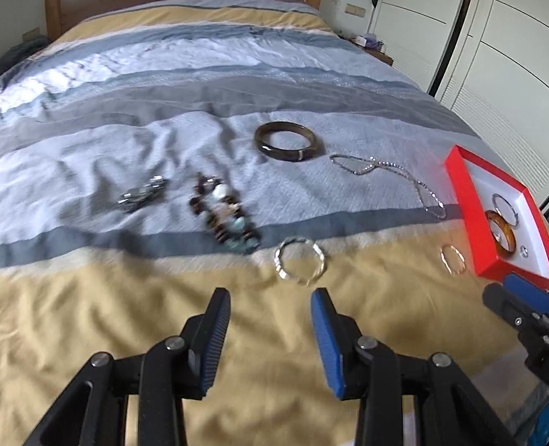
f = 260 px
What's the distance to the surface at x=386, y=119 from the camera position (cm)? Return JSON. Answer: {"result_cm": 37.4}
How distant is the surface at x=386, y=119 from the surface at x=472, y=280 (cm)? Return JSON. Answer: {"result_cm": 28.6}
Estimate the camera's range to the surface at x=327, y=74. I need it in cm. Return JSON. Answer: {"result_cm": 49.7}
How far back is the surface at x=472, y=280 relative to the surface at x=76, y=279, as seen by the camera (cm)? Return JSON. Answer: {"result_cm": 6.4}
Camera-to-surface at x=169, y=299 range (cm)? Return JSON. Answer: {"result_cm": 15.7}
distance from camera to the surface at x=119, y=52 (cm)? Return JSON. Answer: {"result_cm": 53.4}
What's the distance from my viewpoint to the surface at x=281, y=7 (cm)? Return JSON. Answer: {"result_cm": 104.2}
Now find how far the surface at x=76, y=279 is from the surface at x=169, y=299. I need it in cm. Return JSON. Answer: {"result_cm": 7.6}
